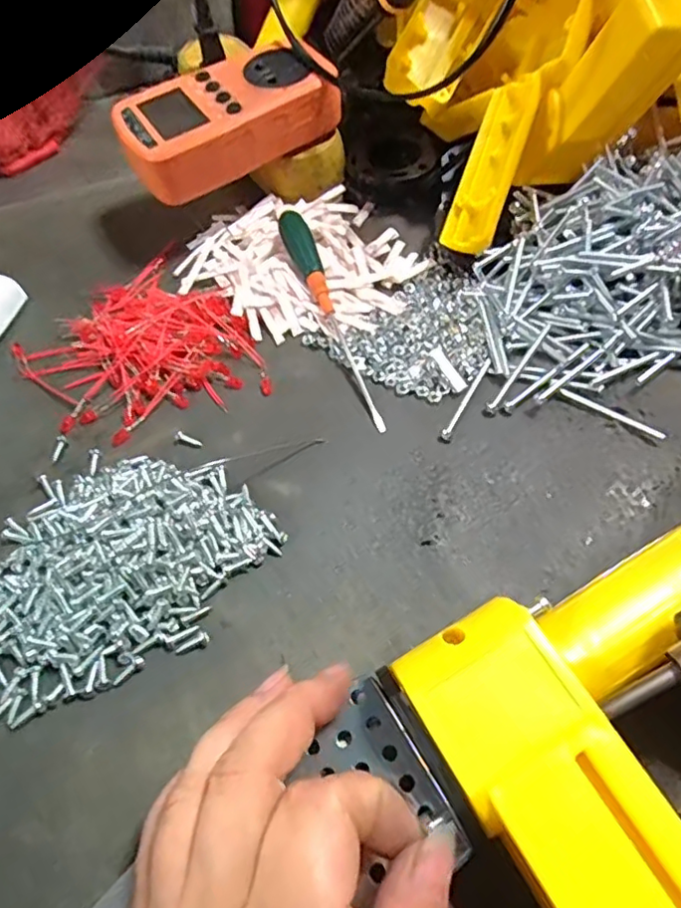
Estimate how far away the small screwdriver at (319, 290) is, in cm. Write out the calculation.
Edges: (279, 214), (386, 429)
Actual span across the view ≈ 13.2 cm
Apparent span = √((386 - 279)² + (429 - 214)²) = 240 px
Focal length ≈ 580 px
Distance = focal length · actual span / apparent span = 580 · 13.2 / 240 = 31.9 cm
